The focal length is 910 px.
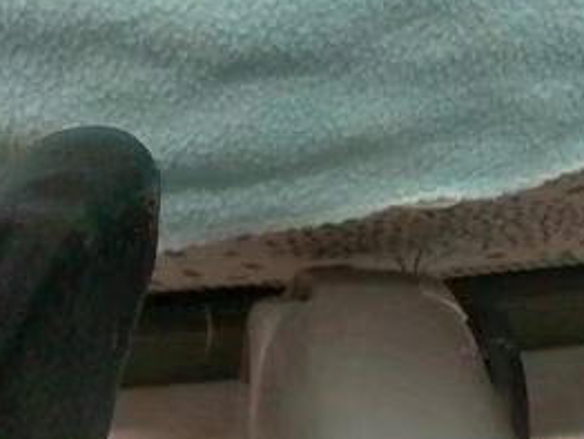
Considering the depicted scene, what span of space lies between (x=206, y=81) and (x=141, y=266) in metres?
0.077

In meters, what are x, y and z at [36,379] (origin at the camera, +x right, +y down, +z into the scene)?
(-0.019, 0.012, 0.072)

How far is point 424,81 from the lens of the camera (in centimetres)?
17.5

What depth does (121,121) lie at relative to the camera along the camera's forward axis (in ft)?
0.565

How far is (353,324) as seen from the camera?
258mm

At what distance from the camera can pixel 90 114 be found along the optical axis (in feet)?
0.577

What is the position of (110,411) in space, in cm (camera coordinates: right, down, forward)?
(-1.7, 1.8, 9.2)

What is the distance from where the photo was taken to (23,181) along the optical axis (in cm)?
8.7

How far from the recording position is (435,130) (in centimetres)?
18.2

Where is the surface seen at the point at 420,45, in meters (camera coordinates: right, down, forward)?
(0.025, -0.033, 0.171)

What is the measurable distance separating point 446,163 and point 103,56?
75 millimetres

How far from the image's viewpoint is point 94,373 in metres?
0.085

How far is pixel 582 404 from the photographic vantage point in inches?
23.25

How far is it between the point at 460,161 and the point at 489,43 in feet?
0.109

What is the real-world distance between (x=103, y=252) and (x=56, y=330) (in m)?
0.011

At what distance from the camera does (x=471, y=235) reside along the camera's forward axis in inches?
12.23

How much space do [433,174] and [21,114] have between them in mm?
84
